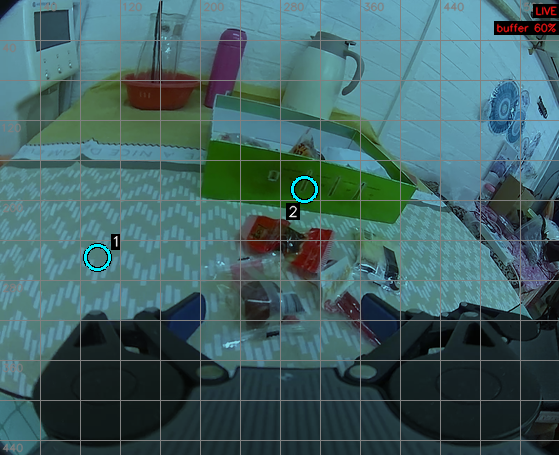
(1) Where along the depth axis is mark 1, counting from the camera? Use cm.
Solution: 17
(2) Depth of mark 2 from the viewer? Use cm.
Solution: 29
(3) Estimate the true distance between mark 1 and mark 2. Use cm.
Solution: 22
